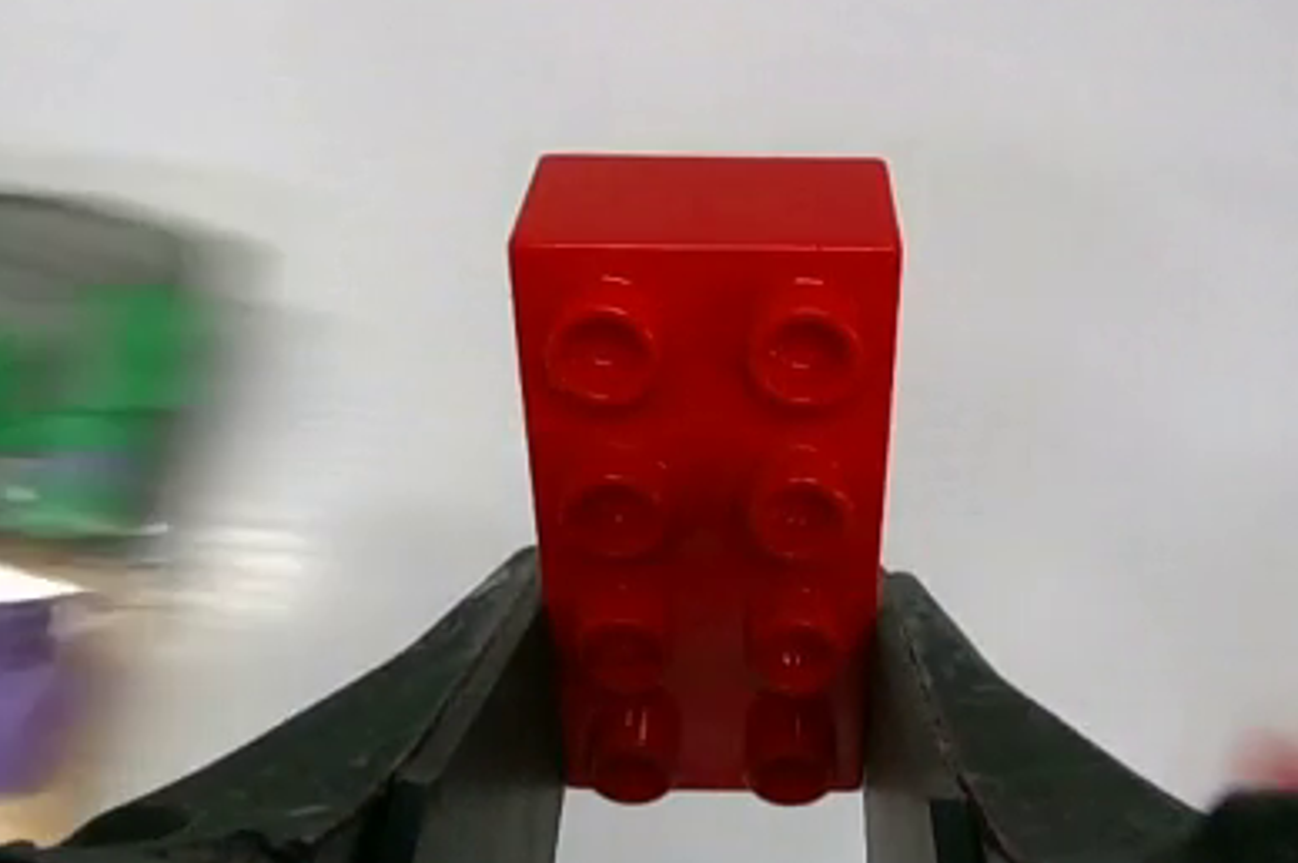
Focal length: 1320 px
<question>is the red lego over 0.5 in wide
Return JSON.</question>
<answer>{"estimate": true}</answer>
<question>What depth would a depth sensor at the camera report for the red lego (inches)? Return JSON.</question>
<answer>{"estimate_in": 4.2}</answer>
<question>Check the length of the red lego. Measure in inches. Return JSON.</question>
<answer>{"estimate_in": 2.5}</answer>
